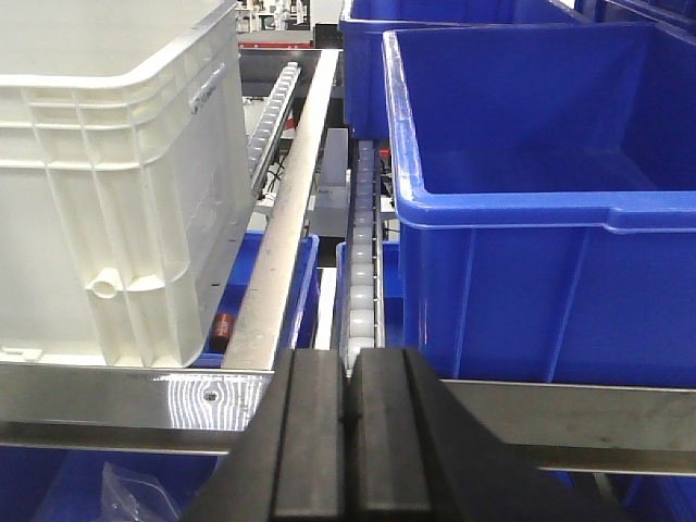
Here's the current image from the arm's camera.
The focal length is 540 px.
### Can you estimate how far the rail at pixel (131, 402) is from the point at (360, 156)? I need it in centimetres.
I'd say 49.7 centimetres.

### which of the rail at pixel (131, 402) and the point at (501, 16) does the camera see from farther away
Probably the point at (501, 16).

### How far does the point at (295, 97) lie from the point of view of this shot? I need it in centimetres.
The point at (295, 97) sits about 115.5 centimetres away.

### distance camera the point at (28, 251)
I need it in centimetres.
Its depth is about 35.8 centimetres.

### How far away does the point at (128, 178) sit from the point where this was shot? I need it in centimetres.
The depth is 33.1 centimetres.

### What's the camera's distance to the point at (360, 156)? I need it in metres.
Somewhere near 0.776 metres.

